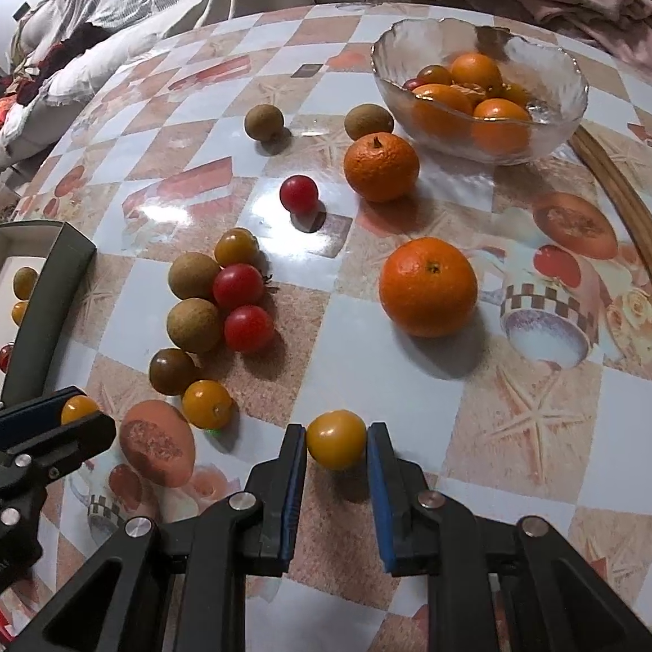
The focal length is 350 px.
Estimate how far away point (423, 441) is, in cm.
13.0
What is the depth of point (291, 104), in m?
0.199
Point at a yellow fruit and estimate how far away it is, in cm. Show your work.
Position in the image: (337, 435)
Edges: (336, 410), (336, 470)
Size in the image = 470 − 410 = 60 px
Real size ≈ 2.1 cm
Depth = focal length × real size ÷ size in the image = 350 × 2.1 ÷ 60 = 12.2 cm
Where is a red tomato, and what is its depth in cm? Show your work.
Position in the image: (247, 326)
Edges: (224, 329), (273, 329)
Size in the image = 273 − 224 = 49 px
Real size ≈ 2.1 cm
Depth = focal length × real size ÷ size in the image = 350 × 2.1 ÷ 49 = 15.0 cm
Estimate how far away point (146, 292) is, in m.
0.176
